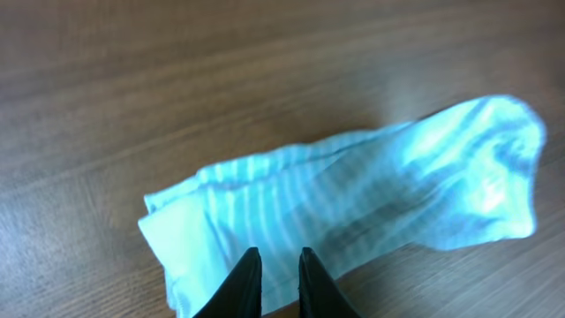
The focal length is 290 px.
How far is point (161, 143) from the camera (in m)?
0.172
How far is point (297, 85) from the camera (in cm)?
20.5
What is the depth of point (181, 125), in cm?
17.7
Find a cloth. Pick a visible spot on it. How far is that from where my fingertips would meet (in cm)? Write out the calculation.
Where the fingertips would meet: at (280, 261), depth ≈ 9.5 cm
Cloth: at (422, 182), depth ≈ 22.0 cm
Ahead = object depth - fingertip depth = 22.0 - 9.5 = 12.5 cm
Right of the fingertips ≈ 10.8 cm
Down from the fingertips ≈ -1.6 cm
Total distance = √(ahead² + right² + down²) = √(12.5² + 10.8² + (-1.6)²) = 16.6 cm
